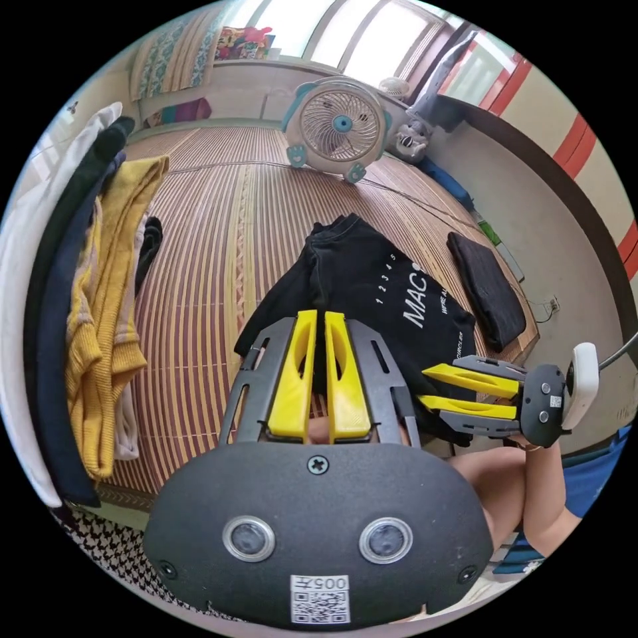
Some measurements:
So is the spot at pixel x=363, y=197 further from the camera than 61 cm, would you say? No.
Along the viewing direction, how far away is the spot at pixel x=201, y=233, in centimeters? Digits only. 24.2
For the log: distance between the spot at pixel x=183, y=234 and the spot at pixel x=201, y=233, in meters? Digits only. 0.032
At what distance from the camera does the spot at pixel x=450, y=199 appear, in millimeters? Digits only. 866
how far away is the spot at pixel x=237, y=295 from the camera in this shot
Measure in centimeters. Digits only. 22.7
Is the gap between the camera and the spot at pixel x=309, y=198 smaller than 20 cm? No.
